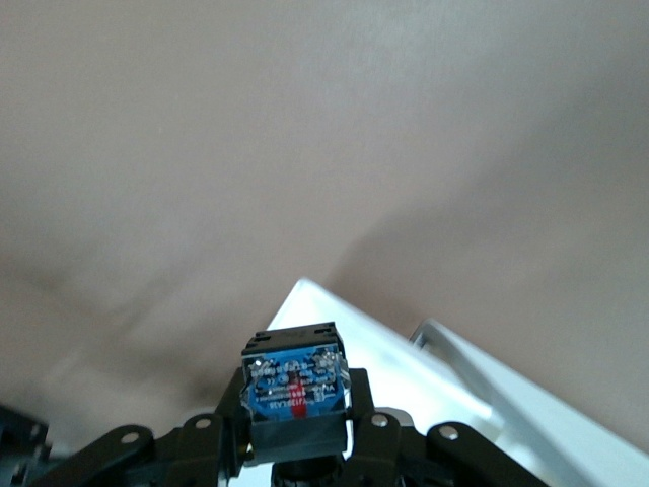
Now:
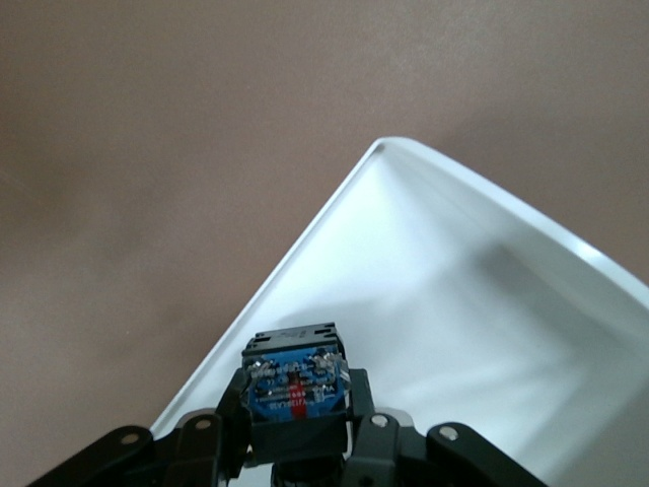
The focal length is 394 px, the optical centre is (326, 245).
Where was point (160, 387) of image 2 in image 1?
hidden
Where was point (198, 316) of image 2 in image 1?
[197, 382]
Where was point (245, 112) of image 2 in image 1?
[215, 233]
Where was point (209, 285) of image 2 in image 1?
[203, 359]
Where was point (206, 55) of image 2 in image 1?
[182, 196]
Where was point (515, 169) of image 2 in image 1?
[416, 253]
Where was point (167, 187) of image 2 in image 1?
[164, 292]
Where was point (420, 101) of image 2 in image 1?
[341, 213]
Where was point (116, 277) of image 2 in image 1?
[133, 361]
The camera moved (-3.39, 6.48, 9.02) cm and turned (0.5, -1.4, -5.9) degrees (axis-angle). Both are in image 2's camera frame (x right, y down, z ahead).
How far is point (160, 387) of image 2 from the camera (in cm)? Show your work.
In image 1: hidden, so can't triangulate
Depth ≈ 25.8 cm
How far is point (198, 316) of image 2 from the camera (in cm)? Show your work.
In image 1: (197, 382)
Lens distortion: small
Corrected for the turn = (197, 382) rotated by (-0.5, 1.4, 5.9) degrees = (194, 371)
Parallax in y = 371 − 316 = 55 px
Pixels from centre = 371 − 245 = 126 px
Depth = (focal length × move down − pixels from centre × move ahead) / parallax = (394 × 6.48 − 126 × 9.02) / 55 = (2553.12 − 1136.52) / 55 = 1416.6 / 55 = 25.8 cm
